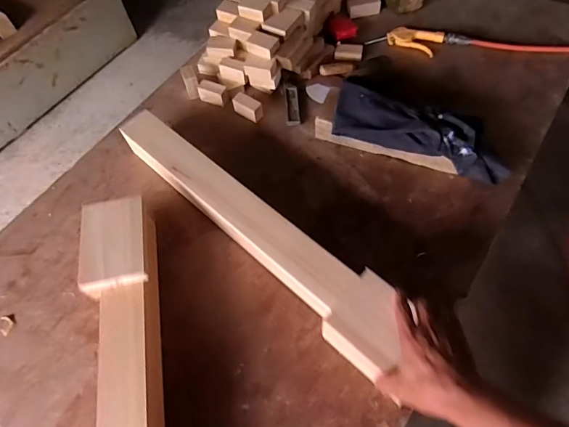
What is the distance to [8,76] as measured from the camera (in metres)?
1.95

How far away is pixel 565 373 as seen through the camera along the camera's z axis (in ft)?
4.56

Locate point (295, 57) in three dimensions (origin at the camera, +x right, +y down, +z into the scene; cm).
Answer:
(2.6, -36.5, 95.0)

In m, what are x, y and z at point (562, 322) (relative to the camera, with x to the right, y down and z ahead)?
(1.034, 0.406, 1.511)

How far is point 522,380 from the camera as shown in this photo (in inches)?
54.04

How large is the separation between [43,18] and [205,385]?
2118 millimetres

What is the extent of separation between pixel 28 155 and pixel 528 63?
218.8cm

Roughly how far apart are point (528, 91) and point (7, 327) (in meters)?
1.18

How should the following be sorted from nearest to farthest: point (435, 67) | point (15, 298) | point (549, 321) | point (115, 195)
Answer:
point (15, 298), point (115, 195), point (435, 67), point (549, 321)

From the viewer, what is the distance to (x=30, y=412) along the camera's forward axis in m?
0.67

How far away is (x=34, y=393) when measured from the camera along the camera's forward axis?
684 millimetres

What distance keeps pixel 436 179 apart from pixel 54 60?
2.10 m

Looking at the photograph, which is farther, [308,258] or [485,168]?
[485,168]

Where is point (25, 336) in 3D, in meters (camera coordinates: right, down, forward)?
(-0.465, 0.221, 0.731)

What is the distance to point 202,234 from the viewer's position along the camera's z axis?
32.00 inches

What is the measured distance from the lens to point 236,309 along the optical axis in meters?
0.74

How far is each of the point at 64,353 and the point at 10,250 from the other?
10.26 inches

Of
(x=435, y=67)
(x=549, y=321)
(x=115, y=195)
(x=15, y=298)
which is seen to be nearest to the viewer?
(x=15, y=298)

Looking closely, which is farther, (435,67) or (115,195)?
(435,67)

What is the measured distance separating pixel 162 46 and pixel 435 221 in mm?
2235

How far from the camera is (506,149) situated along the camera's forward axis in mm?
892

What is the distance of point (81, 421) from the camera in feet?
2.16

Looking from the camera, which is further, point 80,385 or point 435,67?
point 435,67
